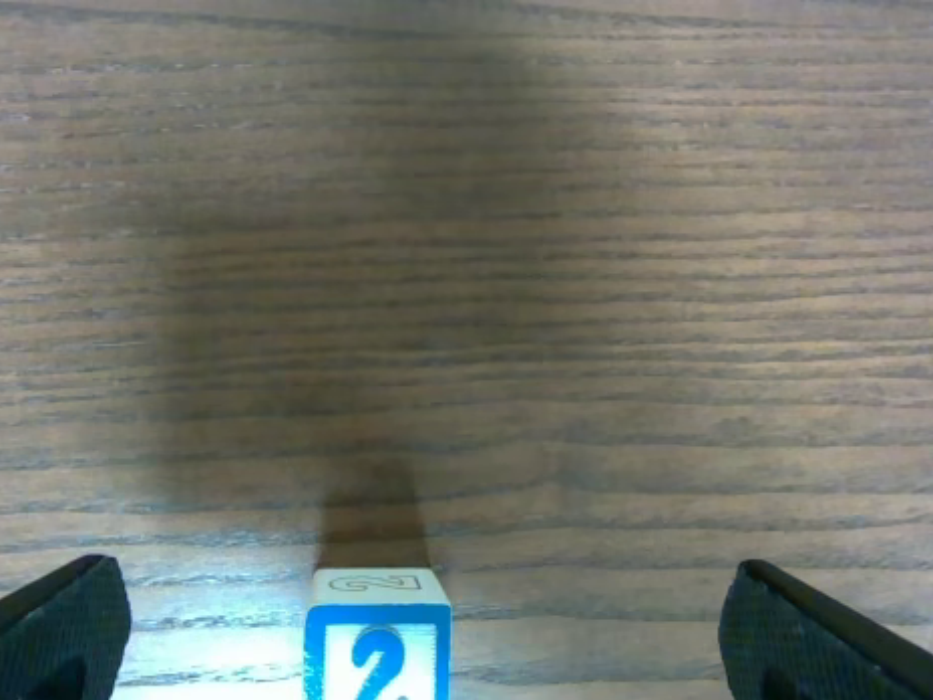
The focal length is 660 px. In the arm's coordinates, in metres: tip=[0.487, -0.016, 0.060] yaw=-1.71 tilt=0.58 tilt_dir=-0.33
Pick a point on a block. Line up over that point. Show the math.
Block: pixel (377, 642)
Where the gripper would land: (380, 528)
Gap right in the image ≈ -0.003 m
Gap up in the image ≈ -0.018 m
Image right, in the arm's axes = (cos(yaw), sin(yaw)) = (cos(-1.71), sin(-1.71)) = (-0.139, -0.990)
Image up, in the arm's axes = (-sin(yaw), cos(yaw)) = (0.990, -0.139)
Move = gap right × image right + gap up × image up = -0.003 × (-0.139, -0.990) + (-0.018) × (0.990, -0.139) = (-0.017, 0.005) m
Goal = tip + move = (0.487, -0.016) + (-0.017, 0.005) = (0.470, -0.011) m
Length of the move = √((-0.017)² + 0.005²) = 0.018 m
Lined up already (within 0.02 m)? 0.018 < 0.02, so yes
